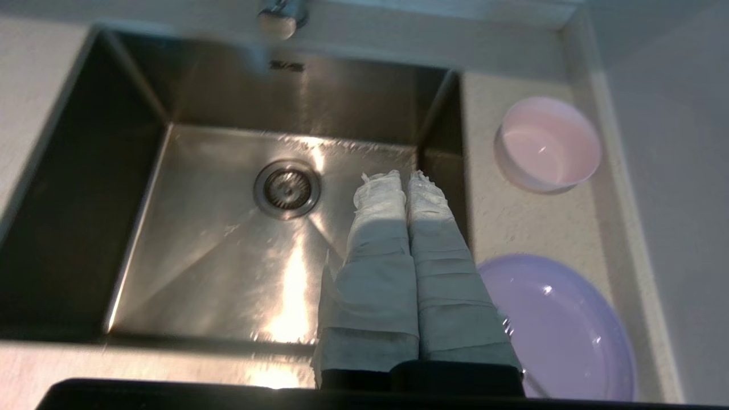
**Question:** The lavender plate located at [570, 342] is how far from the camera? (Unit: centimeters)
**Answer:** 37.8 centimeters

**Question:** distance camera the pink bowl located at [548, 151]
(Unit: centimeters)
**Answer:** 47.0 centimeters

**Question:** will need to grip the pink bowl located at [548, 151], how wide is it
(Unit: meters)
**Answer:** 0.120 meters

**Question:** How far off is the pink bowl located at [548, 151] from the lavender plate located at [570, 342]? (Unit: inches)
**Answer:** 9.1 inches

